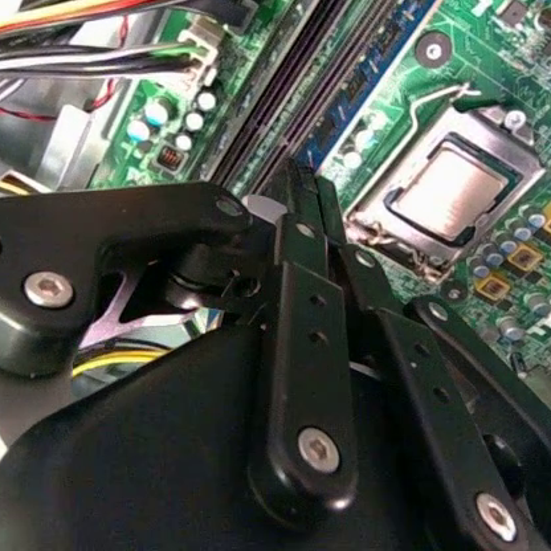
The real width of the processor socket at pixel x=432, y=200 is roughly 6.4 centimeters.
